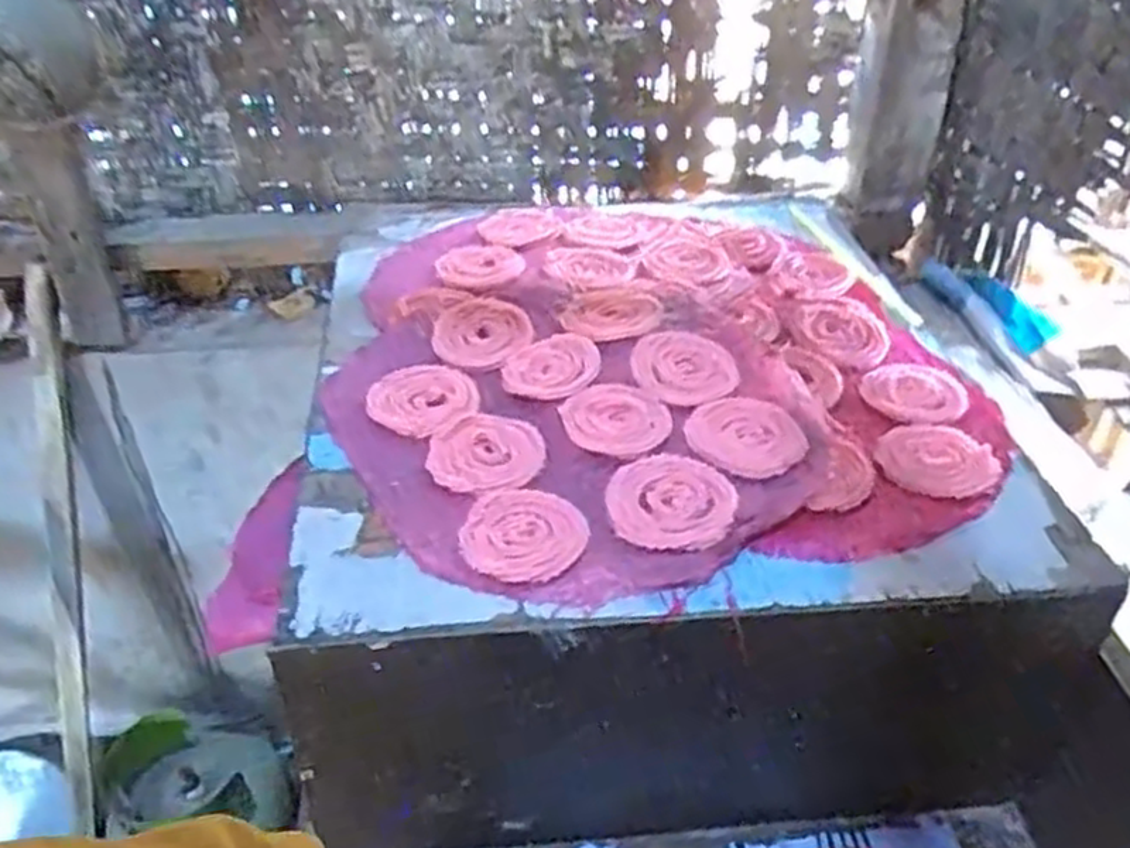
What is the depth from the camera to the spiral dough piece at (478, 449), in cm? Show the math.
Edge pixels: (424, 463), (546, 446)
Real size across the line of sight ≈ 8.7 cm
Size in the image = √((546 - 424)² + (463 - 446)²) = 123 px
Focal length ≈ 940 px
Depth = focal length · real size / size in the image = 940 · 8.7 / 123 = 66.5 cm
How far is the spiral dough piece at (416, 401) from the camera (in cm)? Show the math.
Edge pixels: (365, 399), (480, 399)
Real size across the line of sight ≈ 8.8 cm
Size in the image = 480 - 365 = 115 px
Depth = focal length · real size / size in the image = 940 · 8.8 / 115 = 71.9 cm
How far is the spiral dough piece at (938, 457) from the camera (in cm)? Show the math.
Edge pixels: (873, 458), (1001, 463)
Real size across the line of sight ≈ 9.1 cm
Size in the image = √((1001 - 873)² + (463 - 458)²) = 128 px
Depth = focal length · real size / size in the image = 940 · 9.1 / 128 = 66.8 cm
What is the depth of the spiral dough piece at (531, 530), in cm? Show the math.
Edge pixels: (457, 534), (590, 534)
Real size across the line of sight ≈ 8.5 cm
Size in the image = 590 - 457 = 133 px
Depth = focal length · real size / size in the image = 940 · 8.5 / 133 = 60.1 cm
